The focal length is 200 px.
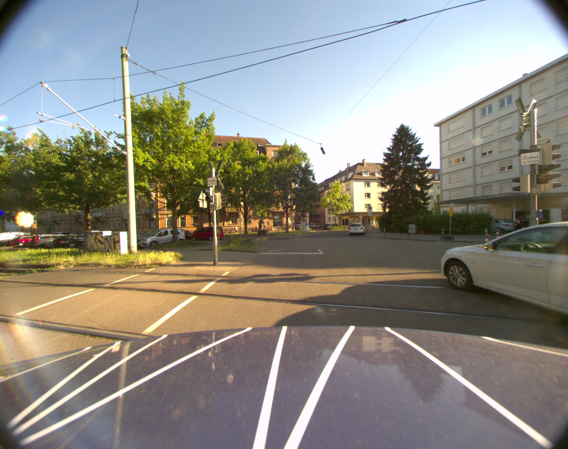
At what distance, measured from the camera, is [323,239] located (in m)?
21.9

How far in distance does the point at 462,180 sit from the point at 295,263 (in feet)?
127

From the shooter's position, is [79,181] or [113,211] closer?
[79,181]

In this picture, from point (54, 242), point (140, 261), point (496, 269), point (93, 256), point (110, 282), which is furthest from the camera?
point (54, 242)

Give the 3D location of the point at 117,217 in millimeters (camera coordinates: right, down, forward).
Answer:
(-37187, -2009, 44238)

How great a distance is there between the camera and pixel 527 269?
2992 mm

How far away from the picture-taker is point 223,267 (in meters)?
8.29

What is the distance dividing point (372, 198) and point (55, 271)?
53299mm

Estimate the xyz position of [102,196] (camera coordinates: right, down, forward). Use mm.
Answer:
(-18700, -3066, 20390)

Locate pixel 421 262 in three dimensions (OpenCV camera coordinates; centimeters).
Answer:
(524, 139, 766)

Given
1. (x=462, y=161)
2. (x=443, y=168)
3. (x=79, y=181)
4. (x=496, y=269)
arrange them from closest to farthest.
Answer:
(x=496, y=269) < (x=79, y=181) < (x=462, y=161) < (x=443, y=168)

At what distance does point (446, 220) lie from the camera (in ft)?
68.4

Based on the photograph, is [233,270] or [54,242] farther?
[54,242]

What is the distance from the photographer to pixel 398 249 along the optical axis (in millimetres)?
11596

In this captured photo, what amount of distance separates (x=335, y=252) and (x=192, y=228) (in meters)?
37.7

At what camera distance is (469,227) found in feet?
66.9

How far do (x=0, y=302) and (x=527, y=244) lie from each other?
11050mm

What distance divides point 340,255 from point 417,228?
1811 cm

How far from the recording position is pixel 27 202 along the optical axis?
59.6 ft

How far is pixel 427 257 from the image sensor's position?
902cm

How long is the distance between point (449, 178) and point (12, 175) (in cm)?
5626

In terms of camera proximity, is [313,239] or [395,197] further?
[395,197]

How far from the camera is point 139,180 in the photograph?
1304 centimetres
